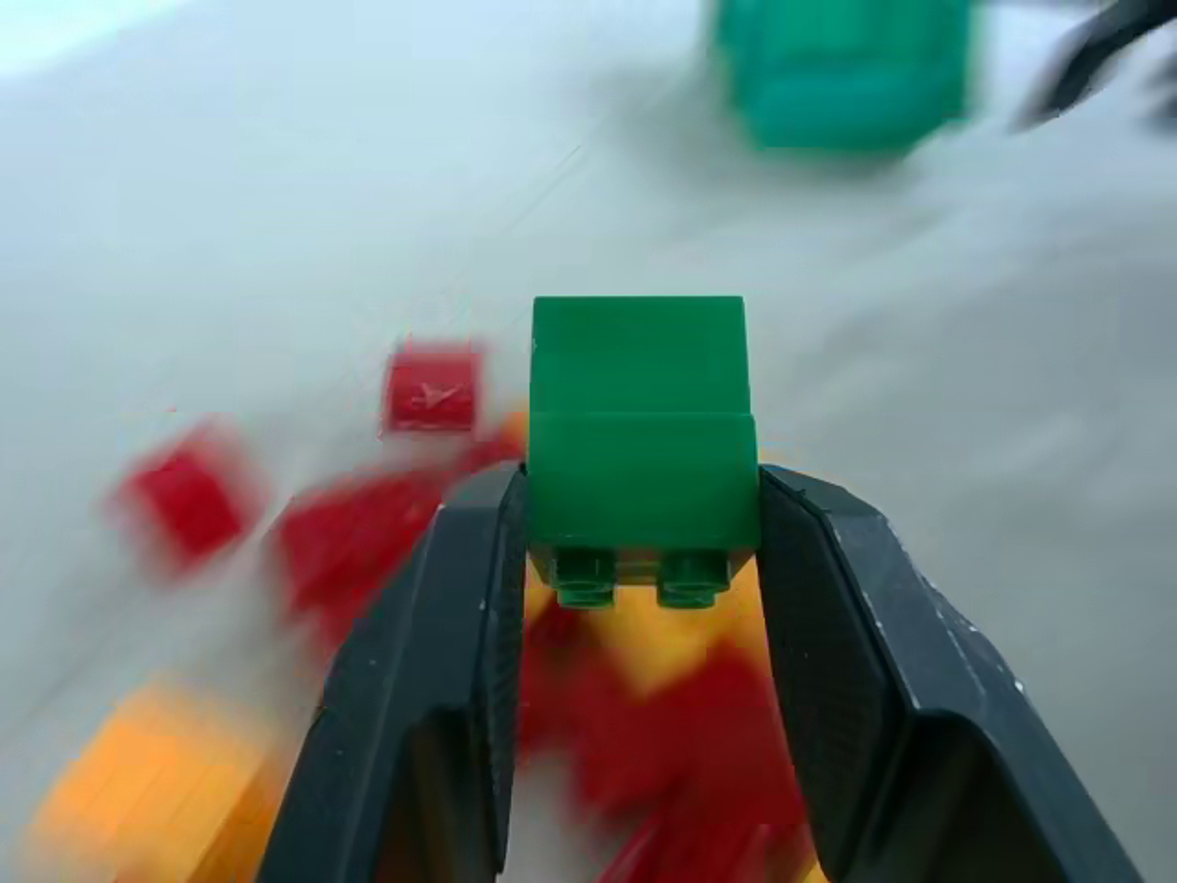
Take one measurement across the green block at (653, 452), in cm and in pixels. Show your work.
Actual size ≈ 3.1 cm
Edge pixels: (528, 452), (756, 452)
Size in the image = 756 - 528 = 228 px
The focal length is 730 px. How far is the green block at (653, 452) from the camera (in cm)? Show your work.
Depth = focal length · actual size / size in the image = 730 · 3.1 / 228 = 9.9 cm
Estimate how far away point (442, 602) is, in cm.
6.6
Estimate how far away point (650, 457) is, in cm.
9.8
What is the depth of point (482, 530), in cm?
7.6
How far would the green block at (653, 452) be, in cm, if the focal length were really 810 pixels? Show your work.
Depth = focal length · actual size / size in the image = 810 · 3.1 / 228 = 11.0 cm
